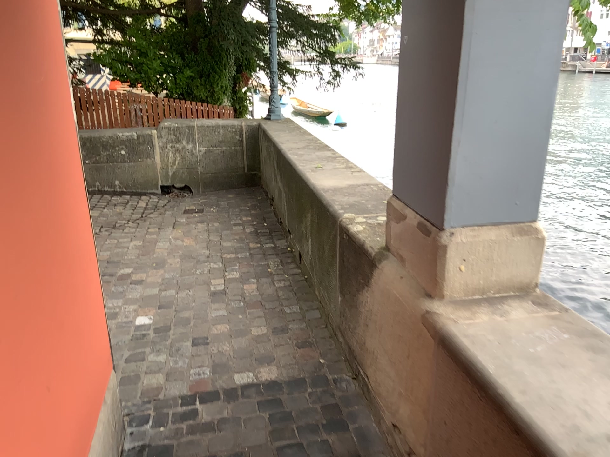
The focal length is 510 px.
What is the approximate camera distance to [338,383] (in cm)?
229

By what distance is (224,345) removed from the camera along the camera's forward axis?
2.62 metres

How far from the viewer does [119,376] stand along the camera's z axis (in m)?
2.28

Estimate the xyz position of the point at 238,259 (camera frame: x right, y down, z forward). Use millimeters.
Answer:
(-464, 232, 3834)

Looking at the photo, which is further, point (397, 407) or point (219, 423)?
point (219, 423)

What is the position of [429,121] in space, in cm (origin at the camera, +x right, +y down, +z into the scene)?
(39, -32, 153)

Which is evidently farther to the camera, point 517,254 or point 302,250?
point 302,250

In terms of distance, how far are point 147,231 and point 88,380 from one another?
10.3 feet

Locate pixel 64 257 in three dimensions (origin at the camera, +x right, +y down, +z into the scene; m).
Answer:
(-0.65, 0.08, 1.40)

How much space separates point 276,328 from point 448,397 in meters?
1.52

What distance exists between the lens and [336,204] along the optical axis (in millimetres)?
2594

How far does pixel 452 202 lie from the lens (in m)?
1.47

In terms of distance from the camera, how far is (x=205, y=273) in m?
3.56

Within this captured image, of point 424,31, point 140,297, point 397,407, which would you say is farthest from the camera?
point 140,297

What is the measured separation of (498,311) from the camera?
4.86 ft

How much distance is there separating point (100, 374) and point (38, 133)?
86cm

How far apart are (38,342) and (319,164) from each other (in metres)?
2.63

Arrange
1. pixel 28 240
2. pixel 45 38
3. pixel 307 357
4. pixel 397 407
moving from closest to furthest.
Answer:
pixel 28 240
pixel 45 38
pixel 397 407
pixel 307 357

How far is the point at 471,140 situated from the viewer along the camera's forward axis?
1.42m

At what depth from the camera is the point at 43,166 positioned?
1.28m

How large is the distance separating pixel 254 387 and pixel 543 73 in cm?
167

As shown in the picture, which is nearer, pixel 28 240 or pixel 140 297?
pixel 28 240

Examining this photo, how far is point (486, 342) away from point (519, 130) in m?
0.60
